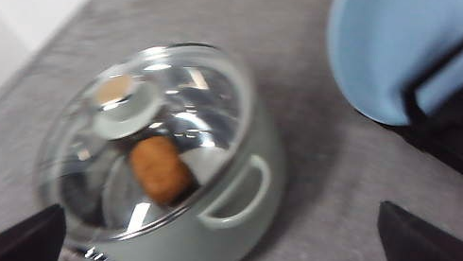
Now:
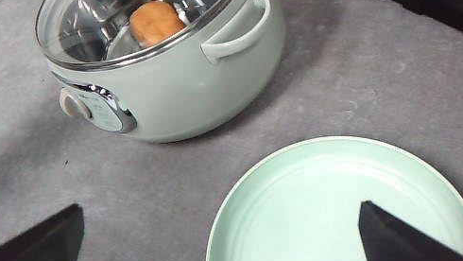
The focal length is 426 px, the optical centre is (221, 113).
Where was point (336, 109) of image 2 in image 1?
[341, 259]
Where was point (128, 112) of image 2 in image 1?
out of view
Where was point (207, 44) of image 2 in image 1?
[206, 217]
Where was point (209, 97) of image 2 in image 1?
[209, 257]
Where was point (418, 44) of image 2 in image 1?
[422, 188]
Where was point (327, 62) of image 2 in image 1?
[330, 200]
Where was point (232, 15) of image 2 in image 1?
[231, 182]
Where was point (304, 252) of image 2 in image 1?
out of view
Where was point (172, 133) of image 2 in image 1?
out of view
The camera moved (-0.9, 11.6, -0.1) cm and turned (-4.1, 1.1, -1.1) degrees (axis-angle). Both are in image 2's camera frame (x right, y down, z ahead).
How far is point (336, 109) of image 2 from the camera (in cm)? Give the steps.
Same point in image 1: (341, 259)
Lens distortion: small
Corrected for the turn = (341, 259) rotated by (4.1, -1.1, 1.1) degrees = (327, 227)
Parallax in y = 227 - 109 = 118 px
Pixels from centre = 227 - 113 = 114 px
Depth = (focal length · move down - pixels from centre · move ahead) / parallax = (426 · 11.6 - 114 · (-0.1)) / 118 = (4941.6 - (-11.4)) / 118 = 4953 / 118 = 42.0 cm
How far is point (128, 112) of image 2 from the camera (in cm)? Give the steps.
Same point in image 1: out of view, so can't triangulate
Depth ≈ 39.6 cm
